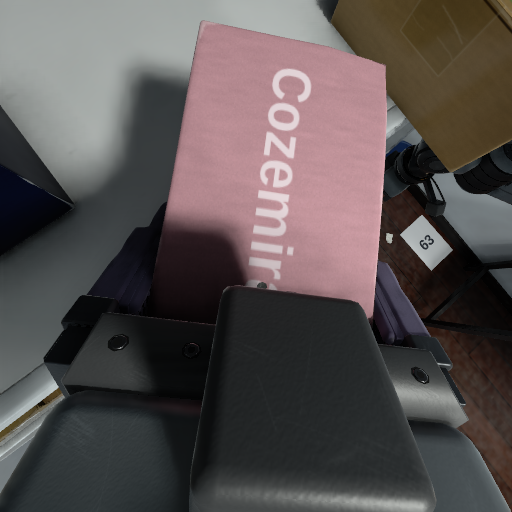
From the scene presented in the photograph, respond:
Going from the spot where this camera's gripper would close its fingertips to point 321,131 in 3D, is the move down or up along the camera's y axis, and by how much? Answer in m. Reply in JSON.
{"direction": "up", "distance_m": 0.040}

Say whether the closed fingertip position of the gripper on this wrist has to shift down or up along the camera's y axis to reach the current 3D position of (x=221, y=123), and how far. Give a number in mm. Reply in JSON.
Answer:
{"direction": "up", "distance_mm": 42}

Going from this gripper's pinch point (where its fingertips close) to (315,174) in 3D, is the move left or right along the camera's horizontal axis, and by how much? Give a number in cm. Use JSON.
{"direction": "right", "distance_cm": 2.1}

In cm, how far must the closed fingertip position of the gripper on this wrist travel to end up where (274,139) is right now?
6.1

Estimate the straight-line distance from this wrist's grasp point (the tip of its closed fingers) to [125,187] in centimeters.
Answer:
13.1

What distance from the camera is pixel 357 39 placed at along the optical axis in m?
0.240

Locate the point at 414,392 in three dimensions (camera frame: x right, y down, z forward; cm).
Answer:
(4.0, 3.4, 6.7)

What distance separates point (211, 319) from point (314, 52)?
0.121 metres

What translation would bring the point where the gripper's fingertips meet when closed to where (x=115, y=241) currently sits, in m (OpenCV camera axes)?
(-0.114, 0.001, 0.051)

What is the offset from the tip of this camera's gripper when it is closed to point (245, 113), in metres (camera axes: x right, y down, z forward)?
(-0.008, -0.046, -0.049)

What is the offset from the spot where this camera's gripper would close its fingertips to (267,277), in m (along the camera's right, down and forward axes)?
(0.001, 0.020, -0.056)

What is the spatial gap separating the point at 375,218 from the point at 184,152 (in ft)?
0.266

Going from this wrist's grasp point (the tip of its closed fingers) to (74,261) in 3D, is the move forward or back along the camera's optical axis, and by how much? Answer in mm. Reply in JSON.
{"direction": "forward", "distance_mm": 46}

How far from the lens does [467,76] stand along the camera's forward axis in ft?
0.623

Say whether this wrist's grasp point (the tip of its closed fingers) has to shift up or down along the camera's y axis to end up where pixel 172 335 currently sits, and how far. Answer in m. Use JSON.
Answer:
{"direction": "down", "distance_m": 0.033}

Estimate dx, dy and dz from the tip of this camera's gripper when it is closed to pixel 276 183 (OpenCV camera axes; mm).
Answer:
(5, -17, -51)

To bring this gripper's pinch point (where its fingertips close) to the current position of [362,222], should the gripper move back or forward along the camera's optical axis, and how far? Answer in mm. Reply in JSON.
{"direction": "back", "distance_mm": 50}

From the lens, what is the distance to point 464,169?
16.25 inches

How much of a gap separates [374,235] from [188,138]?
0.084m

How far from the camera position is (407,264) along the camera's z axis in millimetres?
1659
